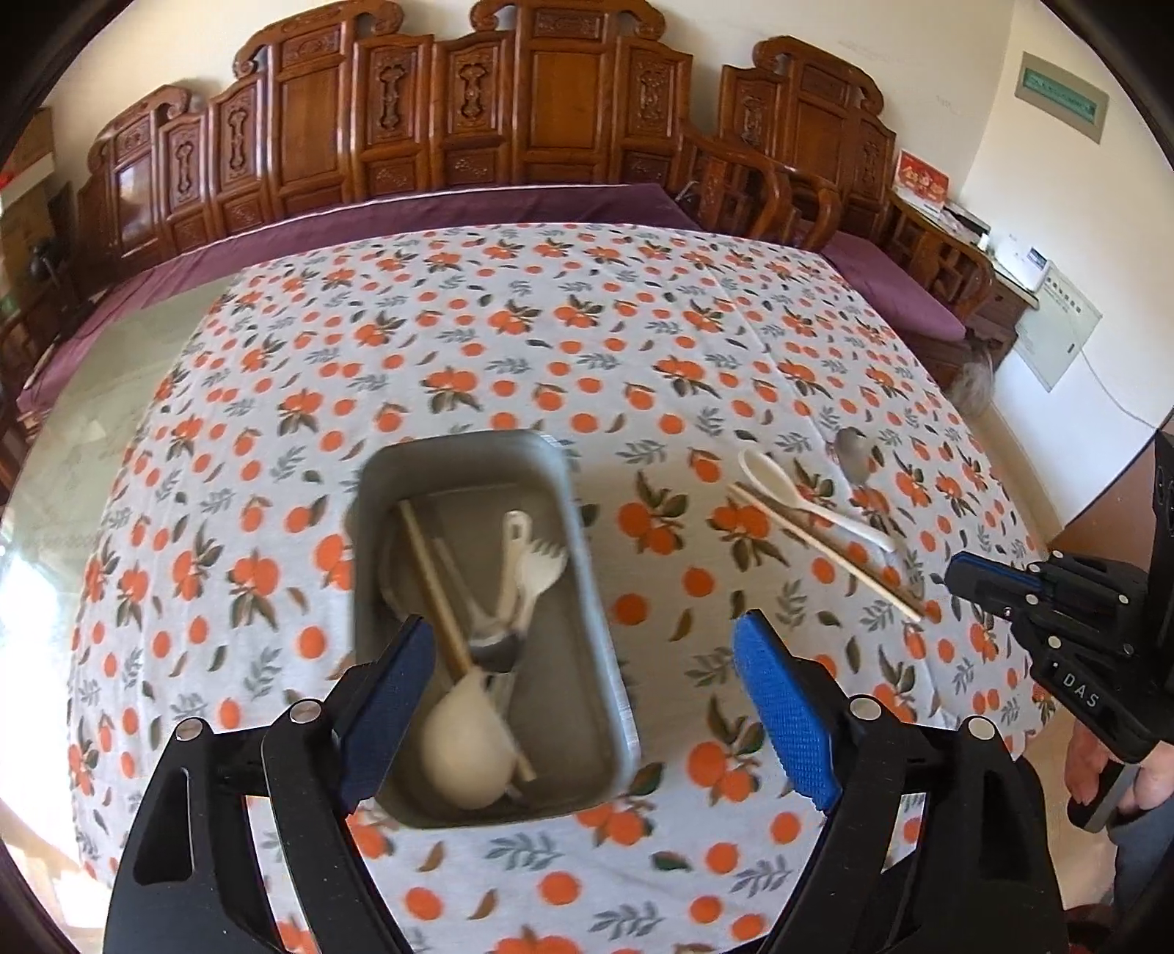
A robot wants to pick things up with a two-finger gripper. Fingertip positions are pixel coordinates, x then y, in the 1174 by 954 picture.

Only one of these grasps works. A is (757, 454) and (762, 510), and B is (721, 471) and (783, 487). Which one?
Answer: A

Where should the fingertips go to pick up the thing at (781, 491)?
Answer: [[763, 521], [766, 448]]

